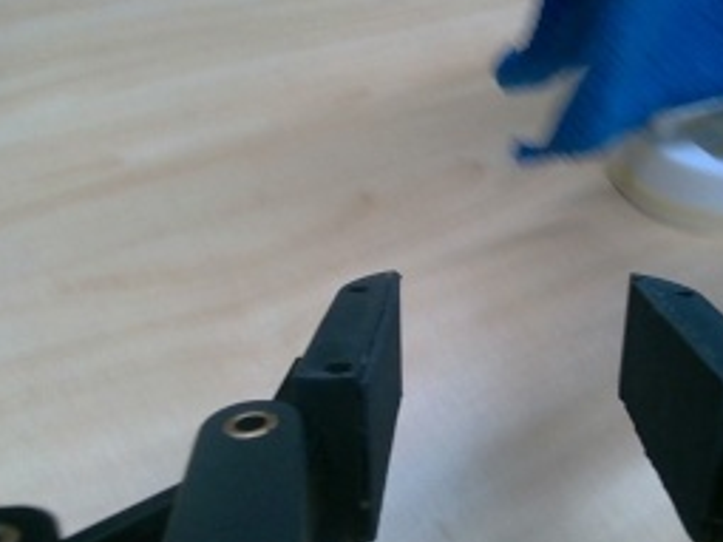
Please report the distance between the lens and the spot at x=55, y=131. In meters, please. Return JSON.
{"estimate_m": 0.256}
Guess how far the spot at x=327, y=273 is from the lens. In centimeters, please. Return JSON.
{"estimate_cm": 19.4}
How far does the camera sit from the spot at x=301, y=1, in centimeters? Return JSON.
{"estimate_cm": 32.2}
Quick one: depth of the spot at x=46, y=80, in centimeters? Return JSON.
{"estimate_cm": 28.2}
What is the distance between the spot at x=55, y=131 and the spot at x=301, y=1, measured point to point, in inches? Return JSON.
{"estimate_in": 5.4}
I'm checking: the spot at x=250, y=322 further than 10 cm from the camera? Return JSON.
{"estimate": true}
